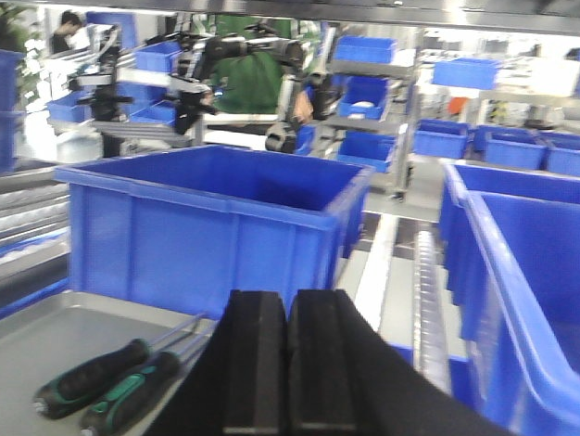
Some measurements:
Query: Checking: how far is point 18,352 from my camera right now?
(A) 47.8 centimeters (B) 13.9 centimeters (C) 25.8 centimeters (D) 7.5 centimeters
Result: (A)
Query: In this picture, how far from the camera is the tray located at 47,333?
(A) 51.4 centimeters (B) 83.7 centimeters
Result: (A)
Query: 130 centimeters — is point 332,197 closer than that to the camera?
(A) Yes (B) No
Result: (A)
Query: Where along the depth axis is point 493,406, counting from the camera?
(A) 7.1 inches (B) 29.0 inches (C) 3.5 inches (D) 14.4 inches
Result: (D)
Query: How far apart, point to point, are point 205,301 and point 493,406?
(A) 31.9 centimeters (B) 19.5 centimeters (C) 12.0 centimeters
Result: (A)
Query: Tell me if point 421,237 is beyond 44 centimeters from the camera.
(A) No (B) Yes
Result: (B)
